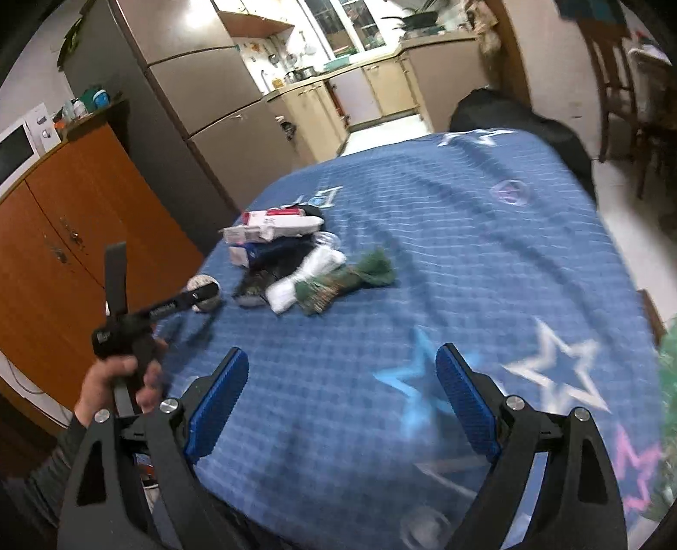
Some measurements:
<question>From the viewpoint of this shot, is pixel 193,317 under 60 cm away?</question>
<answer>Yep.</answer>
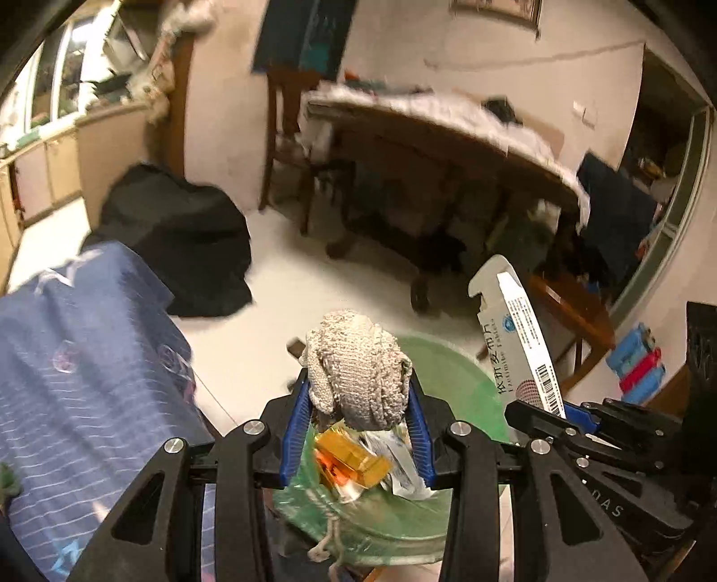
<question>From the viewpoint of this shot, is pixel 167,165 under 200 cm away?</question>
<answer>Yep.</answer>
